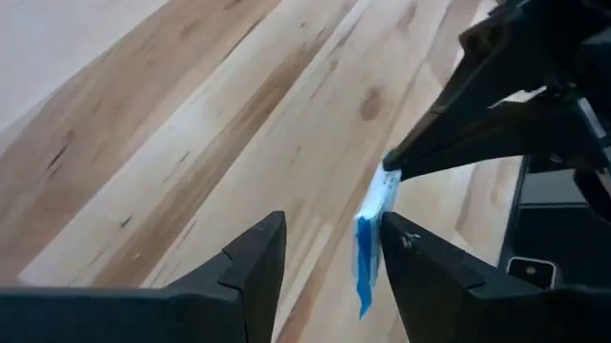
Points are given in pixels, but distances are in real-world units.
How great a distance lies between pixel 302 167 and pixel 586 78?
0.154 m

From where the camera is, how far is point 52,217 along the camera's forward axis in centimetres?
14.1

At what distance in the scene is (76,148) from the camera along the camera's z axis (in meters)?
0.149

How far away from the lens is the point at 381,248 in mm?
109

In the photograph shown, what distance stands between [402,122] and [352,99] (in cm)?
6.3

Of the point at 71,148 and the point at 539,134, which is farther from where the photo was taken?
the point at 71,148

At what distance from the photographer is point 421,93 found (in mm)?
312

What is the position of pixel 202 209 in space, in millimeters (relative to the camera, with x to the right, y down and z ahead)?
(-59, 21, 178)

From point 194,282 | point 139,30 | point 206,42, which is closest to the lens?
point 194,282

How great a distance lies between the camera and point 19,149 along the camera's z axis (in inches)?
5.41

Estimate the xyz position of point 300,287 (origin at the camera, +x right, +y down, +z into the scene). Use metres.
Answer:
(-0.004, 0.077, 0.208)

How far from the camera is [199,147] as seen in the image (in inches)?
7.17

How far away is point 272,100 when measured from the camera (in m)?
0.213

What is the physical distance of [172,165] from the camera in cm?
17.2

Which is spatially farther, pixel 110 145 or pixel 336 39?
pixel 336 39

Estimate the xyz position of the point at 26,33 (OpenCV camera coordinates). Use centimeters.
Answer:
(-12.8, -6.3, 14.4)

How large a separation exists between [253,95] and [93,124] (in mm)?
92

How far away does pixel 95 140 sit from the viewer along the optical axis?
0.503 feet

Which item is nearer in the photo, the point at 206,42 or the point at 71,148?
the point at 71,148

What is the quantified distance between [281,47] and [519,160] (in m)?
0.379

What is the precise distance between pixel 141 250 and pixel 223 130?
0.080m

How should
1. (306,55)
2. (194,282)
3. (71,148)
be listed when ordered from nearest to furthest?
(194,282)
(71,148)
(306,55)

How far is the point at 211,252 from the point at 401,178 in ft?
0.369
